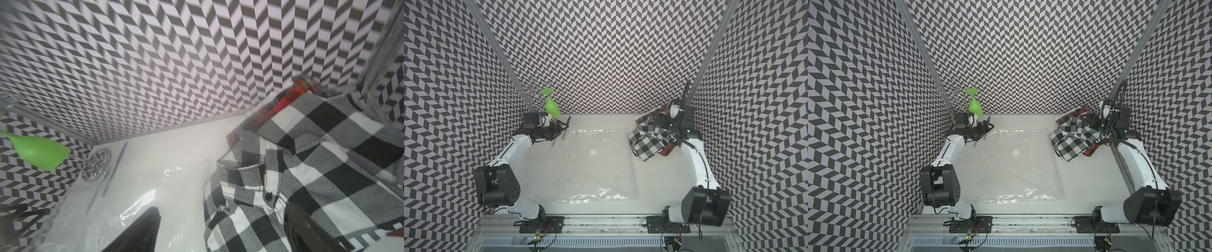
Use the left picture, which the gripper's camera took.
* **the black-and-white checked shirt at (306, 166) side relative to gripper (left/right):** Right.
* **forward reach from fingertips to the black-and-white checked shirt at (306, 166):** 11.3 cm.
